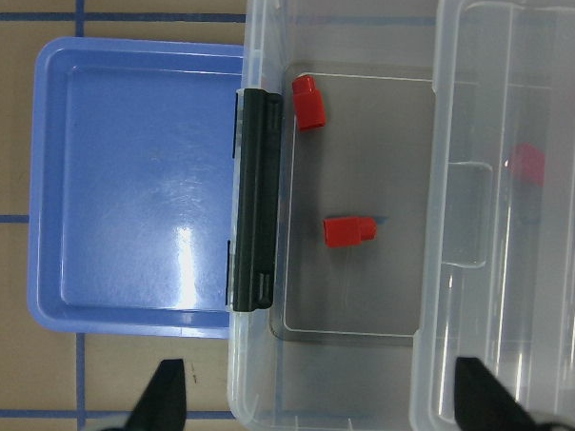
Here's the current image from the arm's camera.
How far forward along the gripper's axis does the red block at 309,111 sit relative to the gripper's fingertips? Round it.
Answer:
34cm.
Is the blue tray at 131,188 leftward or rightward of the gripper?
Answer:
Left.
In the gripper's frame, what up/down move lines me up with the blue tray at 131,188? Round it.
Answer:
4cm up.
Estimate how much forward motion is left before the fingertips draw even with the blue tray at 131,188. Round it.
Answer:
37cm.
